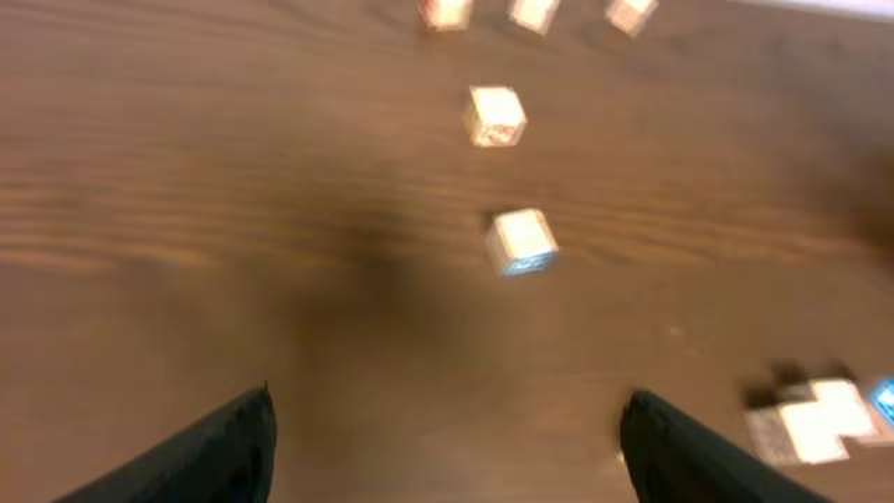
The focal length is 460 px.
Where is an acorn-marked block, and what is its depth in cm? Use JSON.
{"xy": [495, 113], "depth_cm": 33.0}
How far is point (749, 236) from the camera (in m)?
0.38
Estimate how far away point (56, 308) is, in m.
0.24
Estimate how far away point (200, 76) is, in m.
0.33
